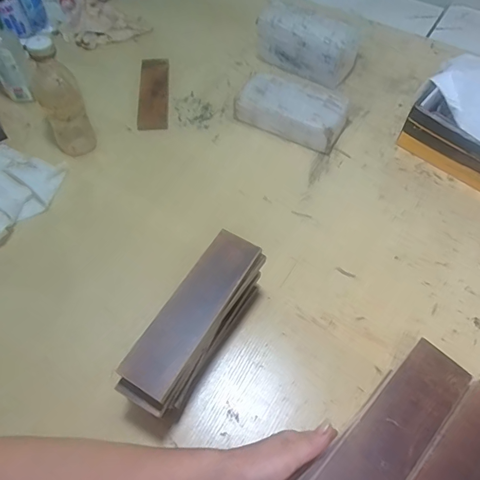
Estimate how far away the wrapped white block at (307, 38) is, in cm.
86.6
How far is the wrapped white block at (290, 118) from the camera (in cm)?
77.8
